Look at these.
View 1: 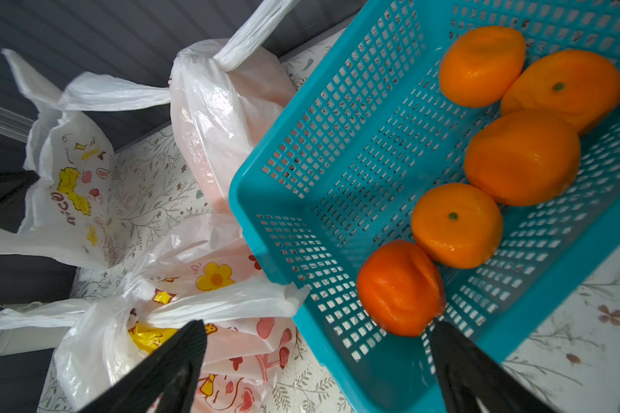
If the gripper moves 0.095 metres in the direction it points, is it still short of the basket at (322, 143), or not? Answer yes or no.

Yes

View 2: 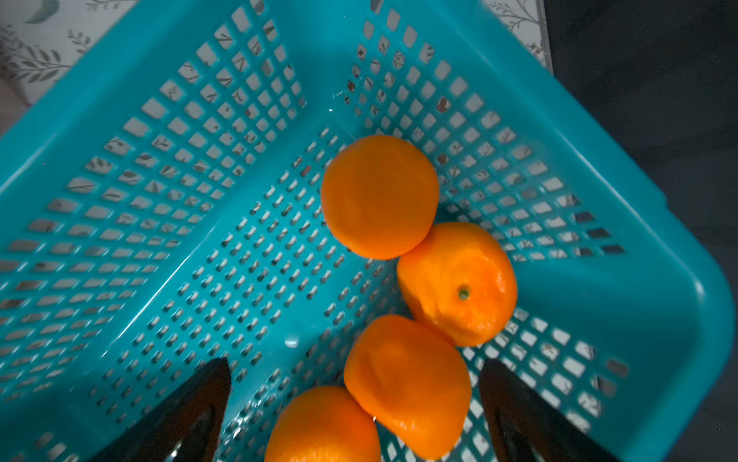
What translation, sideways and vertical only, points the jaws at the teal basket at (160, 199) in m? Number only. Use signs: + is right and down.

(-0.107, -0.038)

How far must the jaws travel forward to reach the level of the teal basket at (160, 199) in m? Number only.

0.067

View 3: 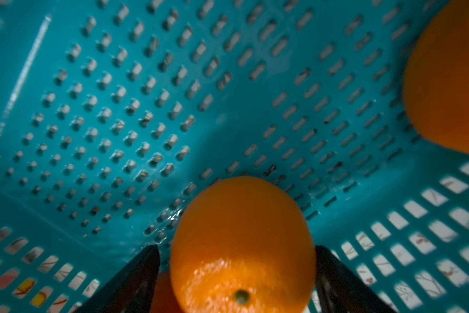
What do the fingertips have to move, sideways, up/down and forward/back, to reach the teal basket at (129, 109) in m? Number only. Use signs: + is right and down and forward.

(-0.061, -0.065, 0.035)

